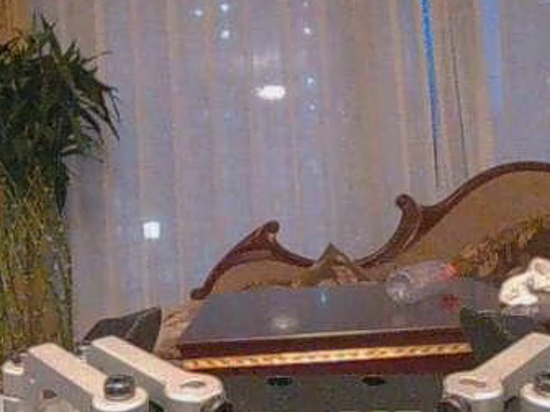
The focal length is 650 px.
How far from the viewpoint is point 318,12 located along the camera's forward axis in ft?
10.903

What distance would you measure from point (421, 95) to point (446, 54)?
0.853 ft

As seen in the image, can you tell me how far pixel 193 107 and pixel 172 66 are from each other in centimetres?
24.1

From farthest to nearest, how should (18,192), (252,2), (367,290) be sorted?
(252,2)
(18,192)
(367,290)

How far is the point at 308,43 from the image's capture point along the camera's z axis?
333.1 centimetres

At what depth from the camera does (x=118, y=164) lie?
3.351m

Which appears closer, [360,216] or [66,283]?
[66,283]

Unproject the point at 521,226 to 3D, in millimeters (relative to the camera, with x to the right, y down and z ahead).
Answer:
(947, 77, 2474)

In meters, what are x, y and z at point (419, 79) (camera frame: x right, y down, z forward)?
(0.758, -0.665, 3.340)

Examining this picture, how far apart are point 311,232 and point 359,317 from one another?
7.450 feet

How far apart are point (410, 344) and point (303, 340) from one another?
6.45 inches

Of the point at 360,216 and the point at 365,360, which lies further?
the point at 360,216

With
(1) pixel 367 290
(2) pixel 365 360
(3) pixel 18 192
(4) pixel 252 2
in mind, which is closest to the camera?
(2) pixel 365 360

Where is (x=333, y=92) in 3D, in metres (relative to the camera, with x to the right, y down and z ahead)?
(0.304, -0.596, 3.346)

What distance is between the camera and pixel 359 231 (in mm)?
3378

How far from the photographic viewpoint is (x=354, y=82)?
3.340 metres

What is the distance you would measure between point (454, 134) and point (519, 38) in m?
0.627

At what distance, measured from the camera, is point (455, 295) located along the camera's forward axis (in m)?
1.266

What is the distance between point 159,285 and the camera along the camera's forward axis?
11.055 ft

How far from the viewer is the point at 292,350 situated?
3.341 feet

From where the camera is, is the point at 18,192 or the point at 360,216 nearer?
the point at 18,192

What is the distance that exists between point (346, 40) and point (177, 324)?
1823mm

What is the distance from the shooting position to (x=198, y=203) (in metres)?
3.371
